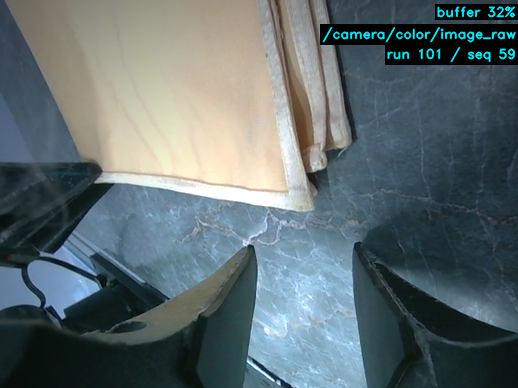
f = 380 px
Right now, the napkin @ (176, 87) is 4.3 inches from the gripper tips.
